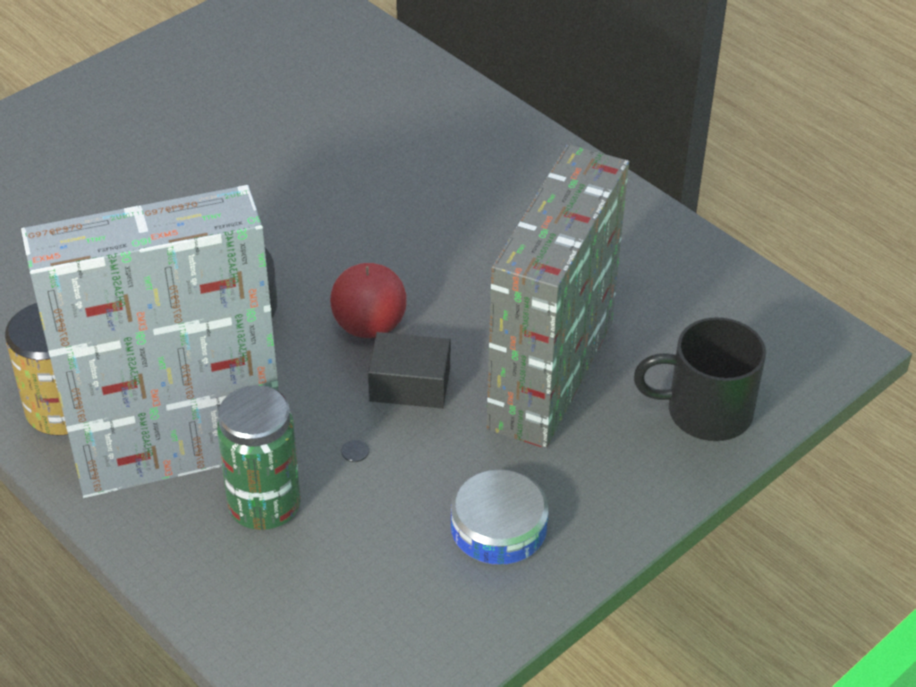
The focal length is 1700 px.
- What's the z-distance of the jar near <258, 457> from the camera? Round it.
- 1.4 m
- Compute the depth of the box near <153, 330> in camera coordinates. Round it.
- 1.4 m
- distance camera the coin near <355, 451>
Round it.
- 1.6 m
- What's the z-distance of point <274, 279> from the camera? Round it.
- 1.7 m
